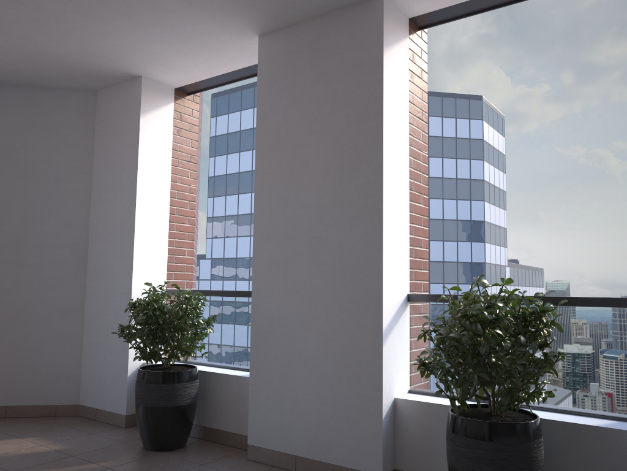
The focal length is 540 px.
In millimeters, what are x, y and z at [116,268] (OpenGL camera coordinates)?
(-1659, -276, -4576)

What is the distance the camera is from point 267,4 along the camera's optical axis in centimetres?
342

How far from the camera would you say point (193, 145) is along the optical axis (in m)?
5.05

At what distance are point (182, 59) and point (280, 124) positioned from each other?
1183 millimetres

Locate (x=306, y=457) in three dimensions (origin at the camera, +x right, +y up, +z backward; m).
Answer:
(-0.04, -1.35, -3.31)

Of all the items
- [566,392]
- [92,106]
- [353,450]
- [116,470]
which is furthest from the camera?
[92,106]

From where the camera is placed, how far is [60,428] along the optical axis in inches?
169

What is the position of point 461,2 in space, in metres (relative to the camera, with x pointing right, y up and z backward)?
(0.91, 1.44, -3.36)

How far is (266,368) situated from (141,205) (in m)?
1.87

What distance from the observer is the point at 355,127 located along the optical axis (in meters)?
3.32

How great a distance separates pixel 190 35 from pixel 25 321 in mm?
2825

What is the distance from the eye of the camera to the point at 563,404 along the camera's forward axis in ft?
9.29

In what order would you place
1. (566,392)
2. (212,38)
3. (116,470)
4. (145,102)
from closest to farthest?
1. (566,392)
2. (116,470)
3. (212,38)
4. (145,102)

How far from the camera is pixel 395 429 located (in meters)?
3.15

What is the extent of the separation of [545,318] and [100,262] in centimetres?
367

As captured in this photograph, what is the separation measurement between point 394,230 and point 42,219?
326cm

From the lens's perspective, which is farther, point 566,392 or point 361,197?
point 361,197

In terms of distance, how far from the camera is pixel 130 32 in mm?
3833

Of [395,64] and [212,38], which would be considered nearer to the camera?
[395,64]

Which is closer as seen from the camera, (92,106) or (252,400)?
(252,400)

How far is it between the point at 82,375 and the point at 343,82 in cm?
335

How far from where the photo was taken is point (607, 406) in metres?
2.71

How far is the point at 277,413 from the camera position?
347cm
